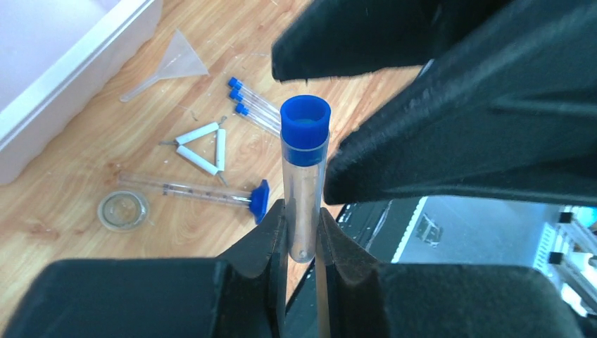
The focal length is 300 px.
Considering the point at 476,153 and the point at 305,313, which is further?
the point at 305,313

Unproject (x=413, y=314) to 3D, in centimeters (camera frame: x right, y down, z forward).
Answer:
(1.1, 1.4, 3.0)

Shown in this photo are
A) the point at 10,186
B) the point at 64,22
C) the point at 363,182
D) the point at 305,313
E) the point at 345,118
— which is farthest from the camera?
the point at 345,118

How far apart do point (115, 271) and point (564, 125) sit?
0.276 feet

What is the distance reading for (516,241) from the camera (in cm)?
64.0

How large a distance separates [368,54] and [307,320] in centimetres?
40.2

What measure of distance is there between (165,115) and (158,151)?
0.147 ft

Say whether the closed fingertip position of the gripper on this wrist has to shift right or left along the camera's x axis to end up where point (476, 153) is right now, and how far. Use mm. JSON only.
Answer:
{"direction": "right", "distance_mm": 38}

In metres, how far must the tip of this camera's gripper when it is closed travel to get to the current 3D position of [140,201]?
0.202

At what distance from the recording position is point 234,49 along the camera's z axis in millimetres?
423

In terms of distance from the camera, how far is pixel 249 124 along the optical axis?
0.419 metres

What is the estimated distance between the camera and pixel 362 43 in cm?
9.9

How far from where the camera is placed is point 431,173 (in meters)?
0.065

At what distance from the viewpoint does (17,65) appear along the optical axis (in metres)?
0.316

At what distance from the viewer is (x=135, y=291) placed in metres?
0.031

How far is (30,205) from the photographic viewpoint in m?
0.309

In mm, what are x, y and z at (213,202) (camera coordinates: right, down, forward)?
(-115, 38, 387)

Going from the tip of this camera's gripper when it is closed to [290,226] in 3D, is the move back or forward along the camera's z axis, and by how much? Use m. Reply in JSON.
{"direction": "back", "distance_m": 0.033}

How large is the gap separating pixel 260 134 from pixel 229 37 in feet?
0.464

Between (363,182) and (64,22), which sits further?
(64,22)

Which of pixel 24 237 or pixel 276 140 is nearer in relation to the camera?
pixel 24 237

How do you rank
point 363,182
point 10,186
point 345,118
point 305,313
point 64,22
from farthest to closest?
point 345,118
point 305,313
point 64,22
point 10,186
point 363,182

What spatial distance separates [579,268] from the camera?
687 millimetres

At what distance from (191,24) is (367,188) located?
424mm

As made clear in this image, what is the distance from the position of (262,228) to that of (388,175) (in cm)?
5.8

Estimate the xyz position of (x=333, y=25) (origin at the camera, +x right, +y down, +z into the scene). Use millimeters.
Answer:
(9, -44, 91)

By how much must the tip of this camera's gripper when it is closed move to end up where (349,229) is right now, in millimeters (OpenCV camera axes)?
(71, 70, 319)
